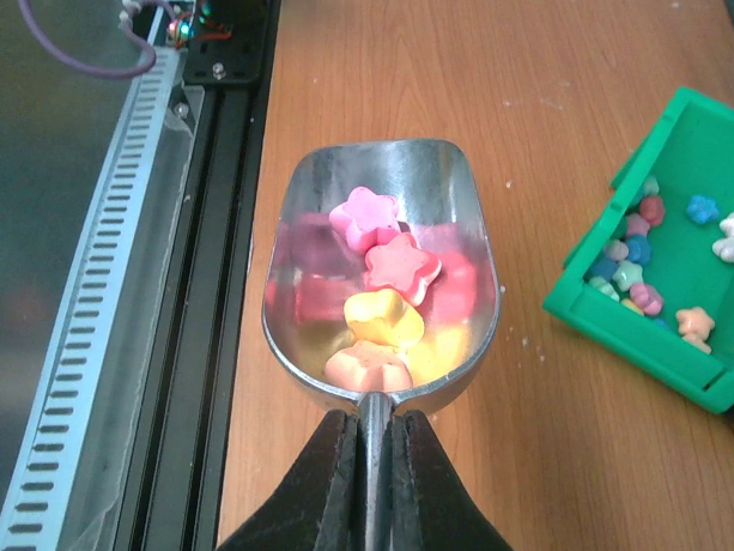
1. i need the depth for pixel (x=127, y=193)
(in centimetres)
37.8
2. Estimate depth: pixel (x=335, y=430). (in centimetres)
7.9
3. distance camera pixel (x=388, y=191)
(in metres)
0.158
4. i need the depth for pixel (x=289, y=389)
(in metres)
0.309
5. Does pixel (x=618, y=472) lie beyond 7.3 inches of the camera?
yes
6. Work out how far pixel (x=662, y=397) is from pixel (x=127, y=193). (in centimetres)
42.3
